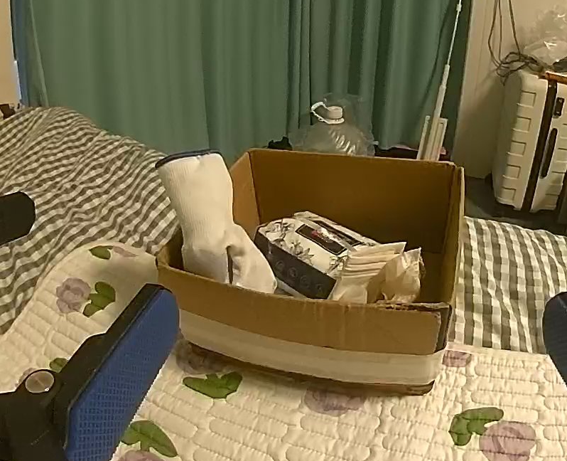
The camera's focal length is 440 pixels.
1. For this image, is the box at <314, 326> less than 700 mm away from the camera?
Yes.
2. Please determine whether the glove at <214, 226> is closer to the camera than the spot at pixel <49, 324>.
Yes.
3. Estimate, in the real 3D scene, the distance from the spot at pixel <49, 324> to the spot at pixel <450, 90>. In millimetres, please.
2004 mm.
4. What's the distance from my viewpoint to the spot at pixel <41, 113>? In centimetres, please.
84.3 cm.
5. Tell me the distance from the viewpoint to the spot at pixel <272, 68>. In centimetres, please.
205.4 cm.
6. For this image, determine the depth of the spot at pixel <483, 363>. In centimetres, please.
34.2 cm.
